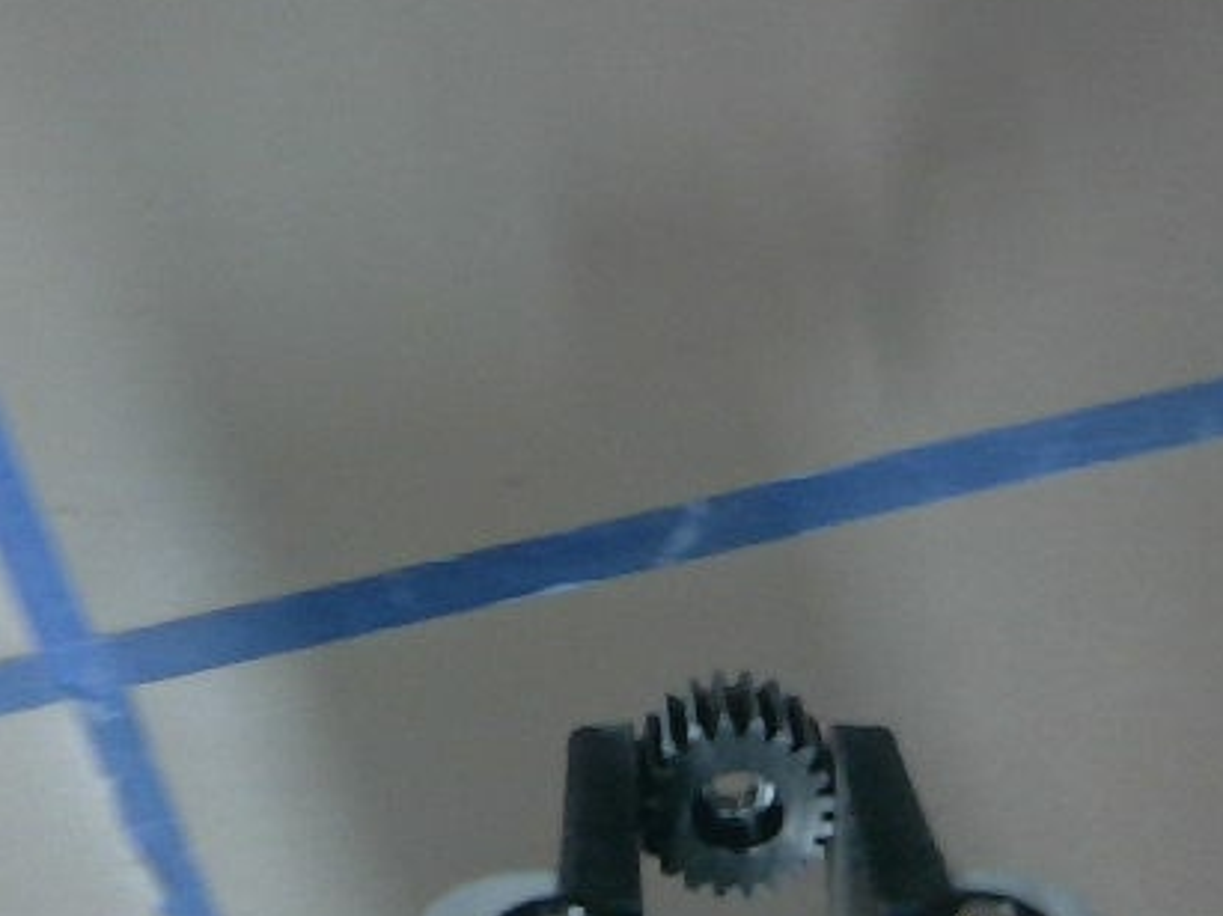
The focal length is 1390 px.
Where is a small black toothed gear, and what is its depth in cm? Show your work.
Location: (739, 765)
Opposite edges: (734, 679), (734, 887)
Size in the image = 887 − 679 = 208 px
True size ≈ 2.3 cm
Distance = focal length × true size ÷ size in the image = 1390 × 2.3 ÷ 208 = 15.4 cm
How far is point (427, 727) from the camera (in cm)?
23.3
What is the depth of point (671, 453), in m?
0.219
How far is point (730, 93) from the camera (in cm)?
20.2
